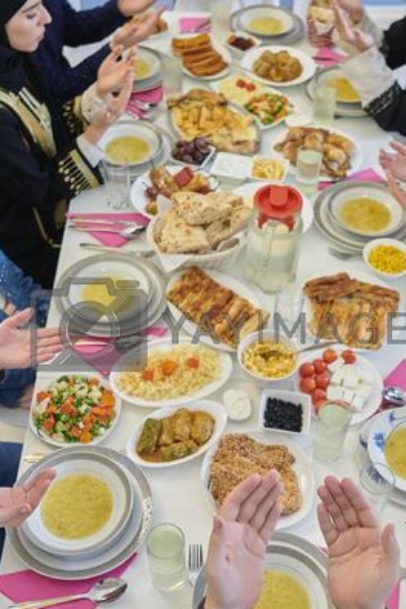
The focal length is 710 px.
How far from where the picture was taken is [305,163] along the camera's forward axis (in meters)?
2.21

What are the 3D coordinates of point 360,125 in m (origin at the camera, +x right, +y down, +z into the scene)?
(0.56, -0.63, 2.51)

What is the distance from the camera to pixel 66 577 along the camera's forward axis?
4.63 ft

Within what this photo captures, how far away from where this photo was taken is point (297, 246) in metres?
1.95

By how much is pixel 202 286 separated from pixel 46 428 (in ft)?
1.85

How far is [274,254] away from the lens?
1.93m

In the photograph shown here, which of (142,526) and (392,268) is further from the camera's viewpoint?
(392,268)

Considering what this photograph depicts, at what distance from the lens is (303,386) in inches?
68.4

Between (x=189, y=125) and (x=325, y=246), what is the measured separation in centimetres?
67

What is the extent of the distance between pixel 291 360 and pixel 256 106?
3.67ft

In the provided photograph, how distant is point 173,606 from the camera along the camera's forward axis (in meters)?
1.40

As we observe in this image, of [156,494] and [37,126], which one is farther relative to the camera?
[37,126]

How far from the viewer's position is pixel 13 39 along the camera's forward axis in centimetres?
211

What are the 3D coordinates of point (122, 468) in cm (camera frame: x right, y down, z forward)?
(-18, 36, 155)

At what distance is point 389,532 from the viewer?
1260 mm

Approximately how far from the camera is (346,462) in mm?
1610

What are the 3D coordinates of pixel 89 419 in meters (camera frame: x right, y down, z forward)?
(-0.26, 0.27, 1.66)

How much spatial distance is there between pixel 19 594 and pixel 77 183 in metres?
1.25

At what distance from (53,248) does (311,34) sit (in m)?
1.33

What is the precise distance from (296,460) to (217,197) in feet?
2.75

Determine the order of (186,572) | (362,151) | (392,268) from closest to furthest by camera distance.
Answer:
(186,572) → (392,268) → (362,151)

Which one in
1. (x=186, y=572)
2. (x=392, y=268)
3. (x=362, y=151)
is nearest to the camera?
(x=186, y=572)

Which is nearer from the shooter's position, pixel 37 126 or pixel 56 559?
pixel 56 559
